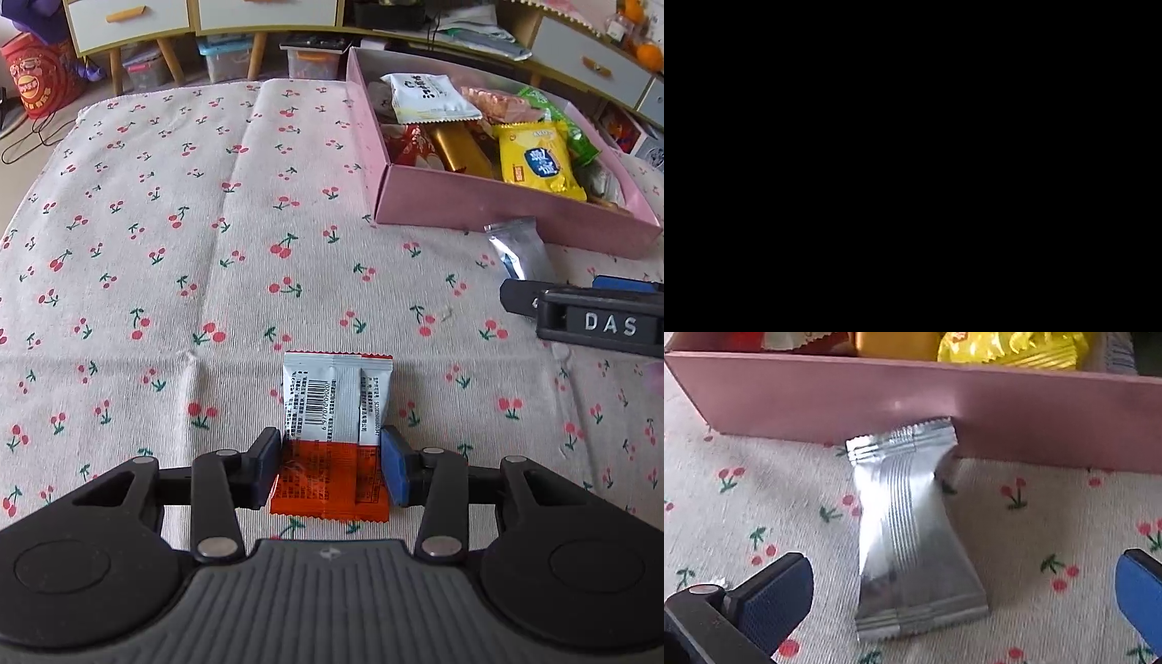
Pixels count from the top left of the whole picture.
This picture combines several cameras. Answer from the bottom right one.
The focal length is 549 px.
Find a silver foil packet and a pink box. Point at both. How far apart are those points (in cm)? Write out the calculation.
Silver foil packet: at (912, 527), depth ~ 15.3 cm
Pink box: at (1112, 428), depth ~ 16.1 cm
Offset in the image plane ~ 6.5 cm
Depth offset = 16.1 - 15.3 = 0.8 cm
Straight-line distance = sqrt(offset in the image plane**2 + depth offset**2) = sqrt(6.5**2 + 0.8**2) = 6.5 cm
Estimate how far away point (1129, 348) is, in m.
0.18
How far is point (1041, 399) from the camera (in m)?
0.16
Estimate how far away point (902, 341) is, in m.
0.20
